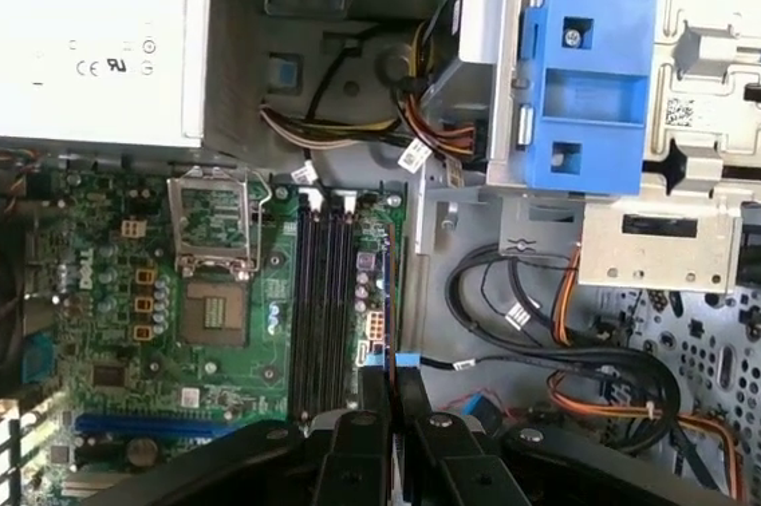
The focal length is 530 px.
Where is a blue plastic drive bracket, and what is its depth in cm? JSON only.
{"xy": [586, 51], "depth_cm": 18.3}
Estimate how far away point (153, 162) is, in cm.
34.1
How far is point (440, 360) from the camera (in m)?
0.365
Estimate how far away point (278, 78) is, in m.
0.342
